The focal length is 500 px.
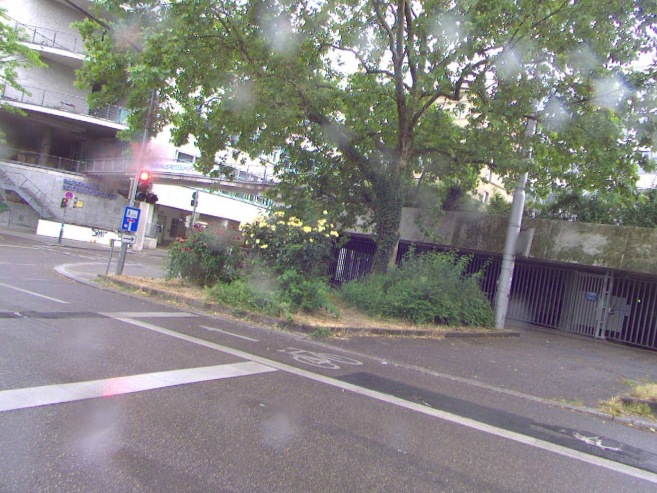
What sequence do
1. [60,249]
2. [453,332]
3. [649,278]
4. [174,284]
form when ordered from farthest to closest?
1. [60,249]
2. [649,278]
3. [174,284]
4. [453,332]

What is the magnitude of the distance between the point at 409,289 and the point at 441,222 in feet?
31.5

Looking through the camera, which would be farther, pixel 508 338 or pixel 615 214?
pixel 615 214

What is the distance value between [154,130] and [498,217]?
13.3m

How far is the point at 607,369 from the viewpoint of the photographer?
10237mm

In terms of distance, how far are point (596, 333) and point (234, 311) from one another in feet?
45.7

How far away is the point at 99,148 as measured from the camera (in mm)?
46269

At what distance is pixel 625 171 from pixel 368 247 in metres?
18.0

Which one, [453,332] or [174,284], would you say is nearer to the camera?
[453,332]

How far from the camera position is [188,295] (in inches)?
495

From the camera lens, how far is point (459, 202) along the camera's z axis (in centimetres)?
2213

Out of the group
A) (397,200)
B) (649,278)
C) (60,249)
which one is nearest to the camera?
(397,200)

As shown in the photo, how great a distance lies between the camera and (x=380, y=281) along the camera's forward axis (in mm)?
14430

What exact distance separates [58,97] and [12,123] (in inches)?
274

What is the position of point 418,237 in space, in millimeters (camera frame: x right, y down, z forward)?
(4201, -409, 22834)

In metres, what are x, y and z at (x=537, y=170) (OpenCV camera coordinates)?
(4.93, -1.72, 11.29)

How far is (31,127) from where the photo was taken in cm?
4592

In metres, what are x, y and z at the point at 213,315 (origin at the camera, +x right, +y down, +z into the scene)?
(-2.37, 1.42, 10.75)

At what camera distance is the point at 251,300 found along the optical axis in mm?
10966

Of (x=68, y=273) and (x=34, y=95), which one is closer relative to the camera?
(x=68, y=273)

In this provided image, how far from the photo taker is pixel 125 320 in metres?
9.03

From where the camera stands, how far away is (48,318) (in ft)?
26.8

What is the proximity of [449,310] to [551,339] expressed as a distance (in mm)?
4717
